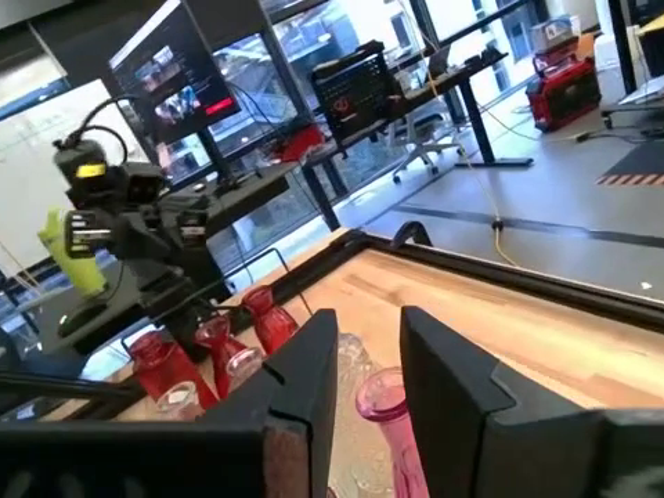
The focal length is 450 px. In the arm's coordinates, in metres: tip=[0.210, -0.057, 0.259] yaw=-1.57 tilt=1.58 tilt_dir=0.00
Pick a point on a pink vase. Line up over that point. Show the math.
Pink vase: at (382, 408)
Going straight down, the gripper lands: below the picture
Gap right in the picture ≈ -0.025 m
Gap up in the picture ≈ 0.084 m
Picture right, in the arm's axes = (cos(yaw), sin(yaw)) = (cos(-1.57), sin(-1.57)) = (0.001, -1.000)
Picture up, in the arm's axes = (-sin(yaw), cos(yaw)) = (1.000, 0.001)
Move = gap right * picture right + gap up * picture up = -0.025 * (0.001, -1.000) + 0.084 * (1.000, 0.001) = (0.084, 0.025) m
New position = tip + move = (0.210, -0.057) + (0.084, 0.025) = (0.294, -0.032) m
Length of the move = sqrt(0.084^2 + 0.025^2) = 0.088 m
Lined up before moving (within 0.02 m)? 0.088 >= 0.02, so no
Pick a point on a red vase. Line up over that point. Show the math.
Red vase: at (165, 367)
Going straight down, the gripper lands: below the picture
Gap right in the picture ≈ -0.250 m
Gap up in the picture ≈ 0.293 m
Picture right, in the arm's axes = (cos(yaw), sin(yaw)) = (cos(-1.57), sin(-1.57)) = (0.001, -1.000)
Picture up, in the arm's axes = (-sin(yaw), cos(yaw)) = (1.000, 0.001)
Move = gap right * picture right + gap up * picture up = -0.250 * (0.001, -1.000) + 0.293 * (1.000, 0.001) = (0.293, 0.250) m
New position = tip + move = (0.210, -0.057) + (0.293, 0.250) = (0.503, 0.193) m
Length of the move = sqrt(0.293^2 + 0.250^2) = 0.385 m
Lined up before moving (within 0.02 m)? 0.385 >= 0.02, so no
